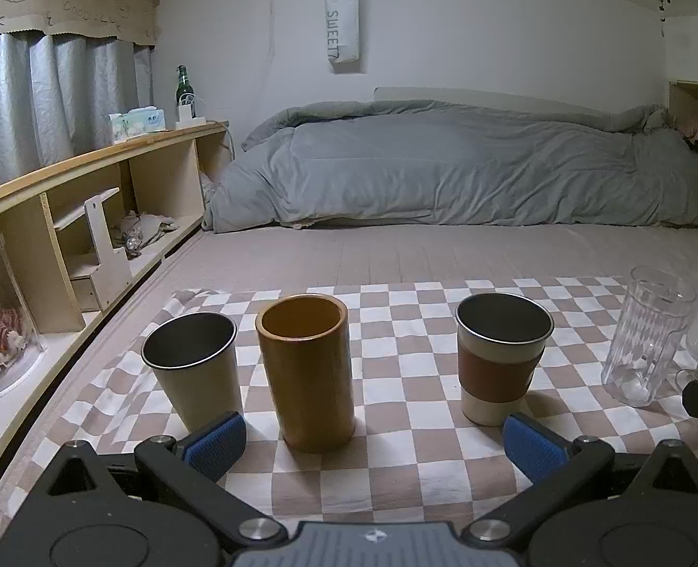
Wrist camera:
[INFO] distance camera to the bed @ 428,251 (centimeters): 92.4
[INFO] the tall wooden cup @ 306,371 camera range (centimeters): 27.3
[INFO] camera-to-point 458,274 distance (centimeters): 80.1
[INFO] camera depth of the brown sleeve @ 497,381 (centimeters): 29.0
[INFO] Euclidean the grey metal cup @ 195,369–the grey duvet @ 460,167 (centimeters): 102.2
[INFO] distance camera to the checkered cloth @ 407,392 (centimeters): 37.2
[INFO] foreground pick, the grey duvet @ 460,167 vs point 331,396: point 331,396
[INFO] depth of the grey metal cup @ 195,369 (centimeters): 27.0
